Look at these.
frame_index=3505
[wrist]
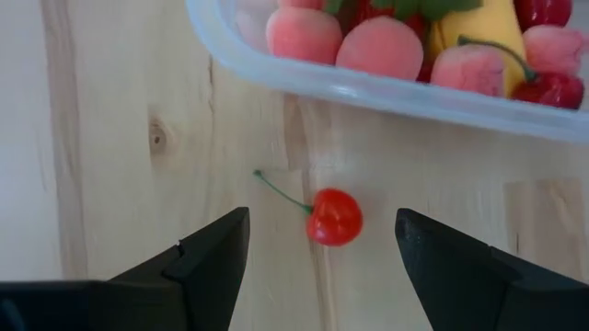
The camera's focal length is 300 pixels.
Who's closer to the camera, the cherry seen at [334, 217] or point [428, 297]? Point [428, 297].
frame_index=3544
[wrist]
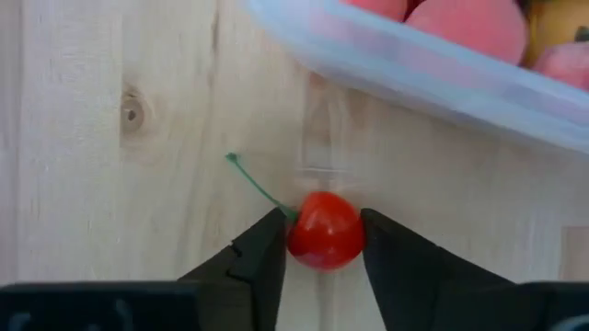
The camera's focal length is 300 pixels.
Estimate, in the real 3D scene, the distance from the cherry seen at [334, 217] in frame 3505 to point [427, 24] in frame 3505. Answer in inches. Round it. 4 in.
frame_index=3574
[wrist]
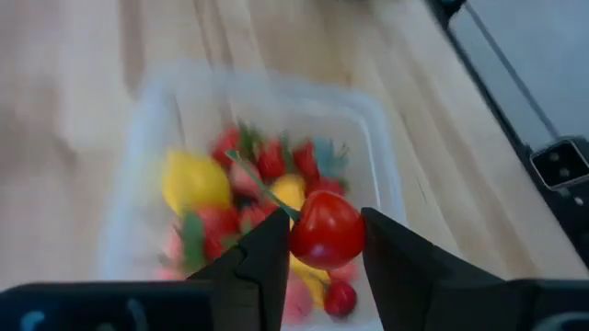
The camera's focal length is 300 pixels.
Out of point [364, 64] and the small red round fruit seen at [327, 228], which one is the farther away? Point [364, 64].
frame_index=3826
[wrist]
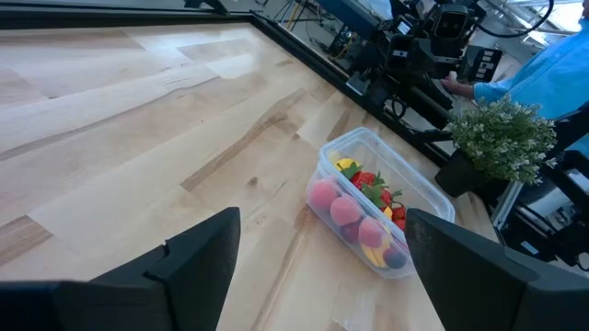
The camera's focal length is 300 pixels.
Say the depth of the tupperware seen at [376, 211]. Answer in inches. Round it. 12 in.
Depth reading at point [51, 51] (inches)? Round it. 13 in.
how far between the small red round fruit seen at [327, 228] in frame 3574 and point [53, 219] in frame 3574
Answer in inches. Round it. 8 in.
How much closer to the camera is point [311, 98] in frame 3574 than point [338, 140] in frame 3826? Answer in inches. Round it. 3 in.
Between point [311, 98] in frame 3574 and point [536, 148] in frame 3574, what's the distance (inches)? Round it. 10 in.
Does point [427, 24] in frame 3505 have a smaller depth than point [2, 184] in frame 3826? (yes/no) Yes.
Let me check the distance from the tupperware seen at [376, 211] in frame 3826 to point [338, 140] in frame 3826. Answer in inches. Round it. 5 in.
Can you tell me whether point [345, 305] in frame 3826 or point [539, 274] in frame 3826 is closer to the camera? Point [539, 274] in frame 3826.
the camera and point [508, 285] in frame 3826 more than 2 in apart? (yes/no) Yes.
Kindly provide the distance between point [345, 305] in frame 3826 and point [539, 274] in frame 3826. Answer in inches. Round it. 10 in.
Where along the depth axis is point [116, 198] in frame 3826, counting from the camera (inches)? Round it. 10 in.
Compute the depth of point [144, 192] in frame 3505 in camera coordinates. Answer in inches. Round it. 6 in.
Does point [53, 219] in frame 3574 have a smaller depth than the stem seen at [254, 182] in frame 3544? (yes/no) No.
